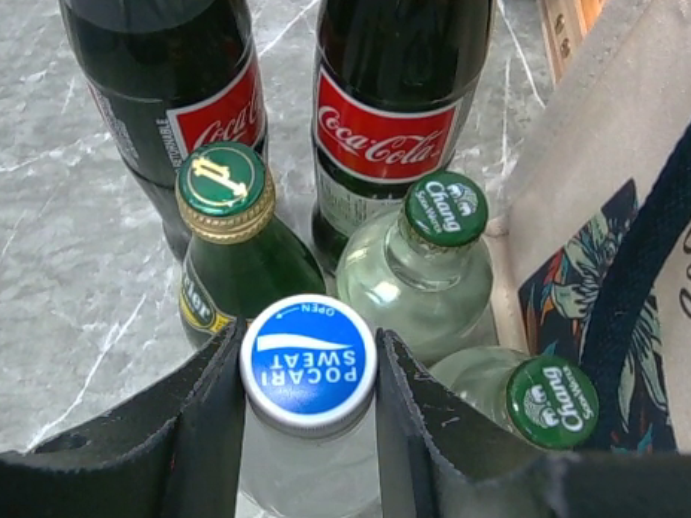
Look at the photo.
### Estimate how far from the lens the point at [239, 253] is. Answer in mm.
The distance from the camera to the point at [239, 253] is 183 mm.

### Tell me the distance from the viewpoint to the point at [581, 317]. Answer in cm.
The point at [581, 317] appears at a camera distance of 23.7 cm.

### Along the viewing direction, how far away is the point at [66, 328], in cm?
The depth of the point at [66, 328] is 33.3 cm.

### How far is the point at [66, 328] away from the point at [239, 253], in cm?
The actual distance between the point at [66, 328] and the point at [239, 253] is close to 20.1 cm.

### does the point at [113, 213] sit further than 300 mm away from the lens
yes

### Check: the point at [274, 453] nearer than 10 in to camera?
yes

